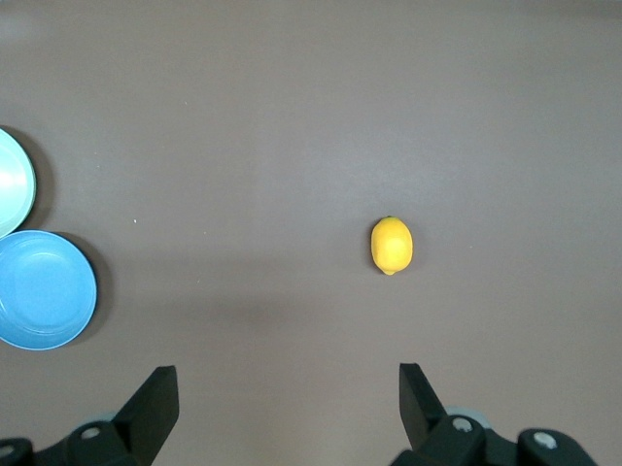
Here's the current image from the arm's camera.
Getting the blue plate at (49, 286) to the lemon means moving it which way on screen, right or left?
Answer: right
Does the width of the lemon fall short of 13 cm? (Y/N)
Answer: Y.
